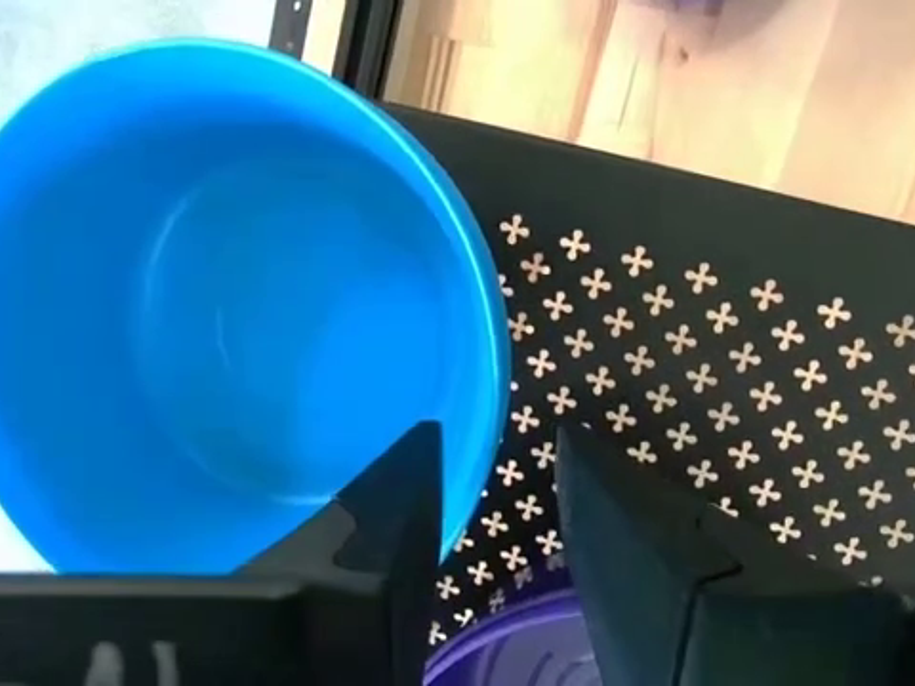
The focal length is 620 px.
**Question:** Point to the blue bowl. If it isn't there, say 'none'.
**Answer:** [203, 303]

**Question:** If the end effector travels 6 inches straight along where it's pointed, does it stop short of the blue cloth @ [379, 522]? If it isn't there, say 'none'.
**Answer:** none

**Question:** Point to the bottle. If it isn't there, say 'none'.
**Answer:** none

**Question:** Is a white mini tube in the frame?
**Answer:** no

